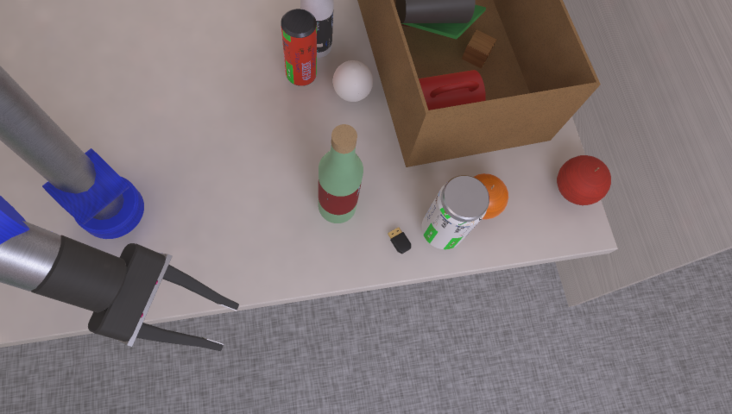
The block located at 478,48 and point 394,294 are 840 mm apart.
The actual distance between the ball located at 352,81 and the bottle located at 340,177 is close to 235 mm.
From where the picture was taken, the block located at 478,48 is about 895 mm away.
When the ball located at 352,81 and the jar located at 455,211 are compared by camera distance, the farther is the ball.
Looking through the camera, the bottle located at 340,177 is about 660 mm away.
